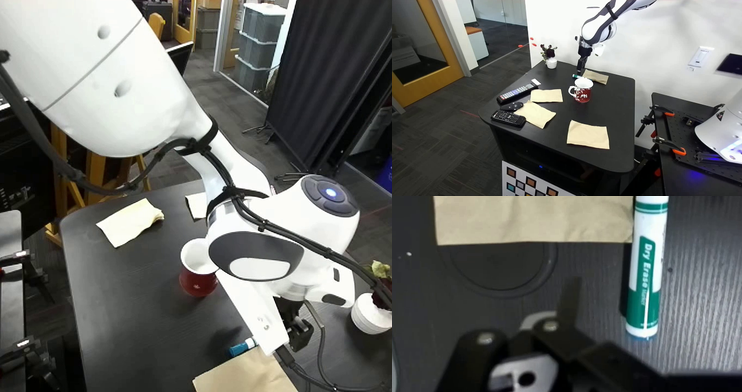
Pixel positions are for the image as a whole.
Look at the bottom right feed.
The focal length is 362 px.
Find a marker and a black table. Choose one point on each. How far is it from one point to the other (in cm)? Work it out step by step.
Marker: at (649, 219), depth ~ 18.9 cm
Black table: at (738, 259), depth ~ 22.0 cm
Difference across the image ~ 6.1 cm
Depth difference = 22.0 - 18.9 = 3.1 cm
Distance = sqrt(difference across the image**2 + depth difference**2) = sqrt(6.1**2 + 3.1**2) = 6.8 cm
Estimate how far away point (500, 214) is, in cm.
20.1
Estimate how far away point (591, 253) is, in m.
0.219
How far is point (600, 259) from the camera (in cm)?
22.1
